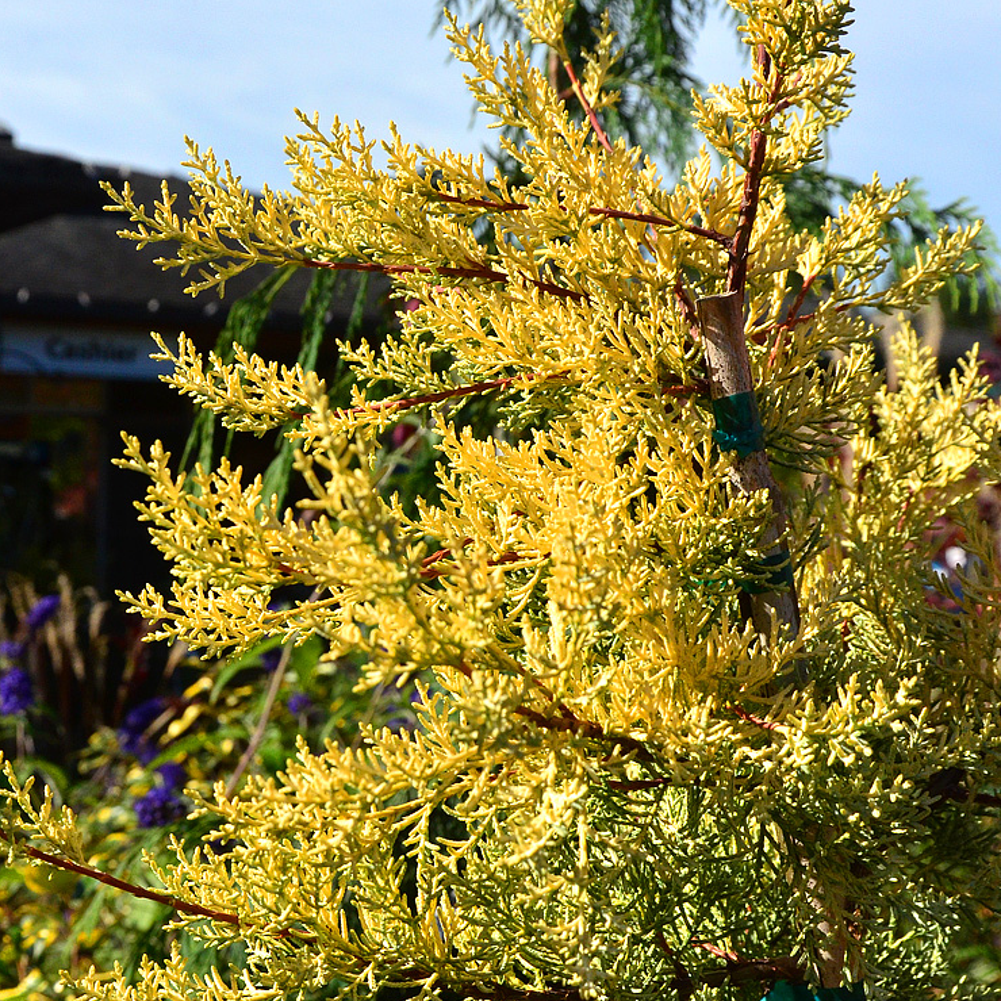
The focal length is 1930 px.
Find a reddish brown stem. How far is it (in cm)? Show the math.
Location: (598, 213)
Endpoints: (438, 196), (728, 237)
Size in pixels = sqrt((728 - 438)**2 + (237 - 196)**2) = 293 px
Real size ~ 14.6 cm
Distance from the camera = focal length * real size / size in pixels = 1930 * 14.6 / 293 = 96.2 cm
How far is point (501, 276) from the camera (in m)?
0.99
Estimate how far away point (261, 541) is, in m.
0.85
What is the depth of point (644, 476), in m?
0.93
